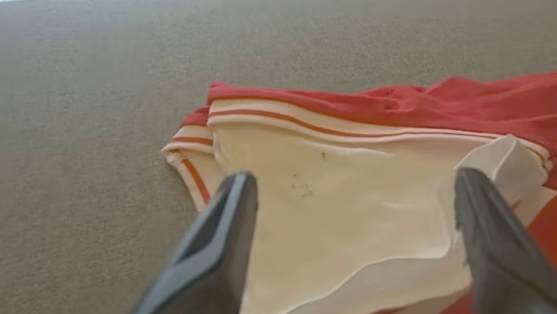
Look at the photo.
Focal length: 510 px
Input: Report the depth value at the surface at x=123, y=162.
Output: Roughly 10.3 in.
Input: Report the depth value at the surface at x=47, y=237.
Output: Roughly 9.2 in.
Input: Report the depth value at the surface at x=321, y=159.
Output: Roughly 9.0 in.
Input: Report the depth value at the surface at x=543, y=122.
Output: Roughly 9.3 in.
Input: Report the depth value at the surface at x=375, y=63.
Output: Roughly 12.3 in.
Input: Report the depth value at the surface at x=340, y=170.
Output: Roughly 8.9 in.
